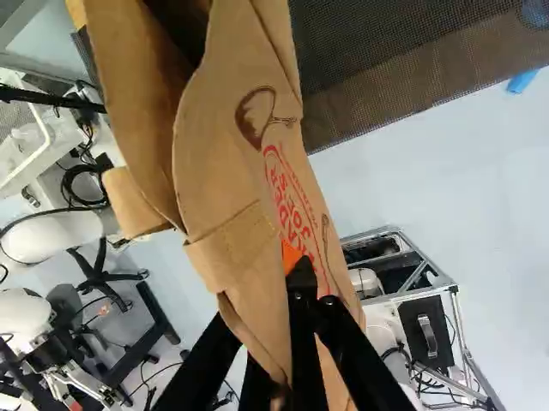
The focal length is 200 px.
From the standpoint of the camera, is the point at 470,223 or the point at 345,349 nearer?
the point at 345,349

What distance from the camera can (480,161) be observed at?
976 mm

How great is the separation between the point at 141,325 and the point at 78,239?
151.8 cm

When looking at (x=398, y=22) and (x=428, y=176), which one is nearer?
(x=398, y=22)

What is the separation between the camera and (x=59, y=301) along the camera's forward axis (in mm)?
1111

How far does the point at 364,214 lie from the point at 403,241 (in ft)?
0.828

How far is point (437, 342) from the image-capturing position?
68.2 cm

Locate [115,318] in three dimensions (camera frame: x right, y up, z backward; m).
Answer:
(-1.460, -0.920, -1.754)

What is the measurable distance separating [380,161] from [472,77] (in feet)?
2.224

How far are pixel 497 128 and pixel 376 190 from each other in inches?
23.48

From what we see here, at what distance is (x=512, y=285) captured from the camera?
1105 millimetres

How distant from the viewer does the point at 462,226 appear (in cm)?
107.2

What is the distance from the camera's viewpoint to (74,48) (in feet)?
2.300

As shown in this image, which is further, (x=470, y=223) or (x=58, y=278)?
(x=58, y=278)

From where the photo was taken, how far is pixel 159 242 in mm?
1463

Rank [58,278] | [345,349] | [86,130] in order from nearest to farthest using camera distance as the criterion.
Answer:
[345,349] → [86,130] → [58,278]

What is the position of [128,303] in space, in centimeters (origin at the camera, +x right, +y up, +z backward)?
(-127.3, -74.9, -166.7)

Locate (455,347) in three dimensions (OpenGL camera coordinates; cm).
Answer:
(61.0, -47.6, -70.3)

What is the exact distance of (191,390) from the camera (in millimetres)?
81

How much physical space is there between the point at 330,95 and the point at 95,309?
2458 millimetres

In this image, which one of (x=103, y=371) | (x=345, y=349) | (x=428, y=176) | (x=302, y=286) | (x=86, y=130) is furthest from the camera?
(x=103, y=371)

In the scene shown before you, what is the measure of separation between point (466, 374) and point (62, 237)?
1333 mm

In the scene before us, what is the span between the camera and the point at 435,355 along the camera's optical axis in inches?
26.85
